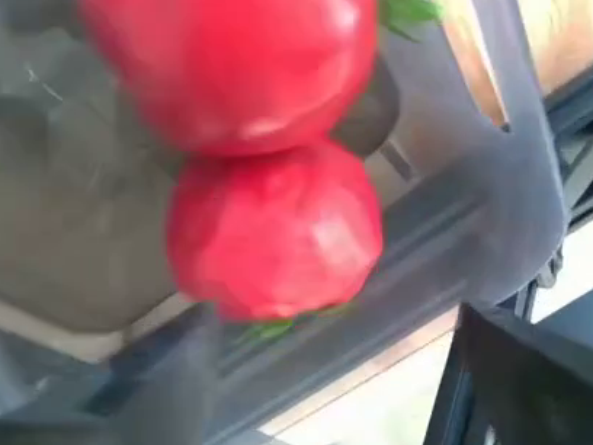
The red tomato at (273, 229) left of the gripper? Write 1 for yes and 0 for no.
1

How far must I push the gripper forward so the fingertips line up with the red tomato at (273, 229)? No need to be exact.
9 mm

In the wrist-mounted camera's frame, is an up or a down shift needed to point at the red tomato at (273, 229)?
Up

